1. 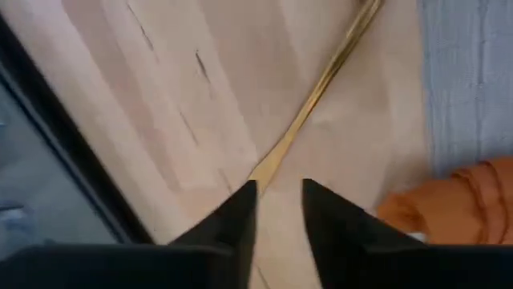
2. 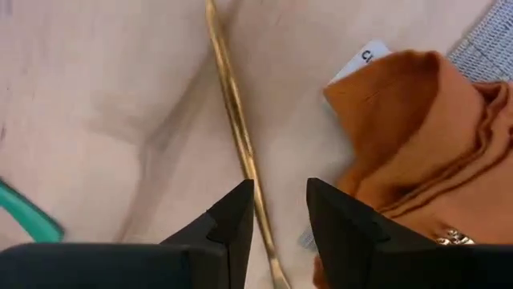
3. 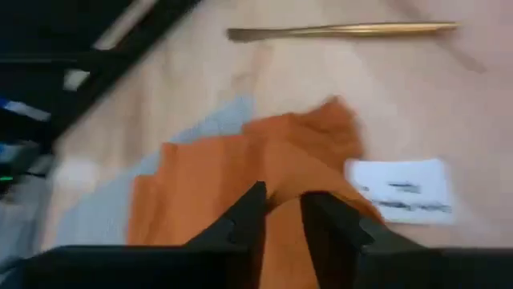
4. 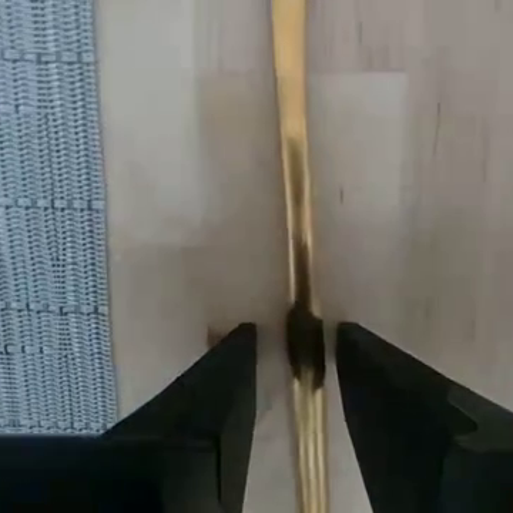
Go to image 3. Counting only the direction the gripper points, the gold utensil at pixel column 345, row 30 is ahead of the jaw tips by 12.5 cm.
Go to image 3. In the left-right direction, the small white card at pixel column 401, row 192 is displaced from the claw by 7.0 cm to the right.
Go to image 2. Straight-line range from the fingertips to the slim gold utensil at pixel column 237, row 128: 3.6 cm.
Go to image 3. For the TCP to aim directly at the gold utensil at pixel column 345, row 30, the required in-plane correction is 5.7 cm to the right and 6.9 cm up.
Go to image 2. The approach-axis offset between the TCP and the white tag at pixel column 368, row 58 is 2.0 cm.
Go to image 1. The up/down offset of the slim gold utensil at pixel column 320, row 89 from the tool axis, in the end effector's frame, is 3.5 cm up.
